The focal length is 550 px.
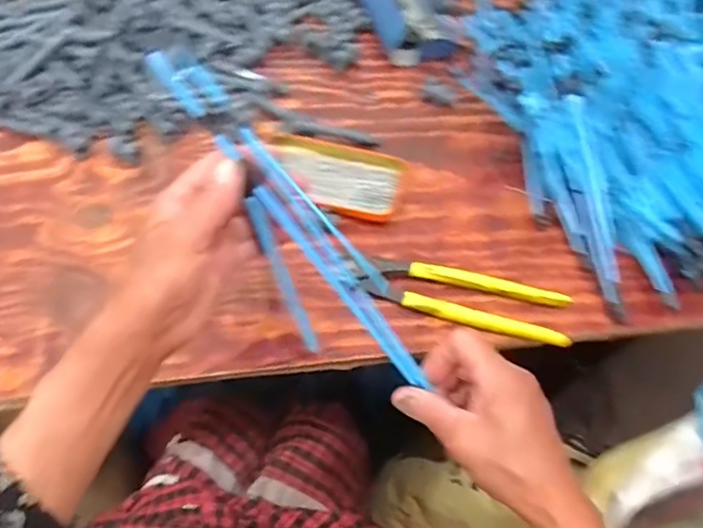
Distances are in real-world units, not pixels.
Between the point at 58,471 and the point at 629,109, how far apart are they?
0.547 m

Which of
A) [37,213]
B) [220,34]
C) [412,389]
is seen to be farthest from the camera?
[220,34]

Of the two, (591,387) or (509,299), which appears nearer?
(509,299)

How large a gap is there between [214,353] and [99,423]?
142 millimetres

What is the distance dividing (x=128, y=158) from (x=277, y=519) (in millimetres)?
406

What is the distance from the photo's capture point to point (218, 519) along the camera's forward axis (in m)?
0.563

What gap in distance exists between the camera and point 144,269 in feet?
1.062

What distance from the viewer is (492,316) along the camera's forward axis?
1.599 feet

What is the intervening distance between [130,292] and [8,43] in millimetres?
500

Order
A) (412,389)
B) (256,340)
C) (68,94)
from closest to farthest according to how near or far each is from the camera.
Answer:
1. (412,389)
2. (256,340)
3. (68,94)

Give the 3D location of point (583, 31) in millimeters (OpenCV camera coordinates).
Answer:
(225, -225, 567)

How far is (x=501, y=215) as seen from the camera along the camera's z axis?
1.825ft

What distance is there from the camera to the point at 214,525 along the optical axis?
1.844 feet

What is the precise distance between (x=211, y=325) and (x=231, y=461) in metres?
0.248

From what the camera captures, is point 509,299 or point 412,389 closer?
point 412,389

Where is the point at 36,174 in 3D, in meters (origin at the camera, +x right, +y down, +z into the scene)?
(-0.333, -0.095, 0.568)

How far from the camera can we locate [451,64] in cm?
66.5

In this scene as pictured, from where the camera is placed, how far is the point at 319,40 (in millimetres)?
677

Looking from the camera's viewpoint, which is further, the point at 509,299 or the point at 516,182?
the point at 516,182

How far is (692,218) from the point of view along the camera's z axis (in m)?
0.495

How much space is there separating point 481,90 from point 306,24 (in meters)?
0.229

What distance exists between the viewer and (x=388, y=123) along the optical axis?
623 millimetres

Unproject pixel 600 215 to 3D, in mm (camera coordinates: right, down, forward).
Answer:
(225, -44, 520)
